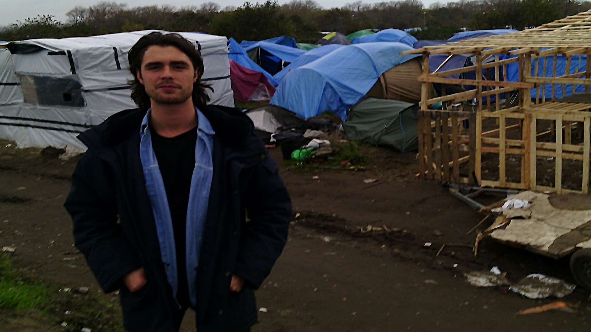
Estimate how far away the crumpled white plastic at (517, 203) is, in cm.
620.3
